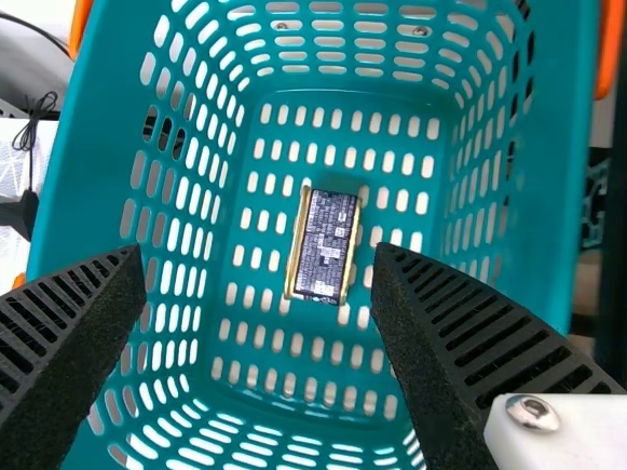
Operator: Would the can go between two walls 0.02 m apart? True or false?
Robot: false
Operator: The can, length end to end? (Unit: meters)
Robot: 0.091 m
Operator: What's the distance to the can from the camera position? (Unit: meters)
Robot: 0.345 m
